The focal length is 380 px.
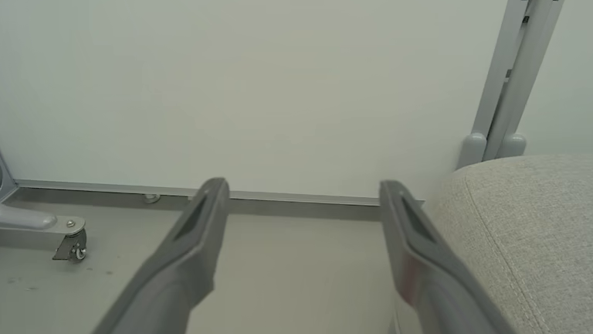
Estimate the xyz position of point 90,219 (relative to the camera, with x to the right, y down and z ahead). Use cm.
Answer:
(-46.1, 11.9, 83.4)

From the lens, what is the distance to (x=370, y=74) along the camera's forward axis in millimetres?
643

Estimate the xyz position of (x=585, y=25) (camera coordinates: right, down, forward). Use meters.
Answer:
(0.451, -0.221, 0.576)

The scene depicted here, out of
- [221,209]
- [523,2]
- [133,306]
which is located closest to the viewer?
[133,306]

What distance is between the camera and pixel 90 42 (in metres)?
0.640

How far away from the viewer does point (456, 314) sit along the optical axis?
7.0cm

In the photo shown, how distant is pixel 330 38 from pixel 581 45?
400mm

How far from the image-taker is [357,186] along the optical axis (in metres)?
0.769

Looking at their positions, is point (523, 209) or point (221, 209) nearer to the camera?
point (221, 209)

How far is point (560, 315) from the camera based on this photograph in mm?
261

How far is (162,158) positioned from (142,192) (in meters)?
0.106

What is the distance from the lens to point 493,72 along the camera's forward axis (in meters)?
0.629

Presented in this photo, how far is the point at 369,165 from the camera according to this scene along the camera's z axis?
741 mm

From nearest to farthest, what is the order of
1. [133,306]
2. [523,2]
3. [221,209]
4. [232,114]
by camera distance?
1. [133,306]
2. [221,209]
3. [523,2]
4. [232,114]

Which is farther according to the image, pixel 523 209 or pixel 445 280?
pixel 523 209

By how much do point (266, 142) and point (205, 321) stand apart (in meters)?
0.333

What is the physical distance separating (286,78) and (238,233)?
1.141 ft

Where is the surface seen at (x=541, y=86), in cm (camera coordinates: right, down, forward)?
(41.5, -13.5, 63.5)

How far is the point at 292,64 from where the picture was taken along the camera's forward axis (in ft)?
2.106

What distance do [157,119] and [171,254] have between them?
2.242ft

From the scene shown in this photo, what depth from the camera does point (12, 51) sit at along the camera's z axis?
654mm

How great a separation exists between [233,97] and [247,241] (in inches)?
11.79

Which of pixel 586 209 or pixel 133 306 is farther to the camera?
pixel 586 209
